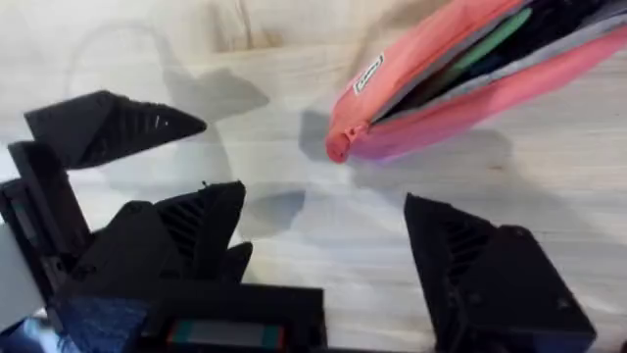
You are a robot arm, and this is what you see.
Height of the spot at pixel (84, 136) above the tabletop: 16.3 centimeters
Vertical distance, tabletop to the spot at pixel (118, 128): 14.7 centimeters
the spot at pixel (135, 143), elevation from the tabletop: 14.2 centimeters
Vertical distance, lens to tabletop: 33.9 centimeters
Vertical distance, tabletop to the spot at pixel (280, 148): 0.0 centimeters
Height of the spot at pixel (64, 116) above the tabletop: 16.1 centimeters
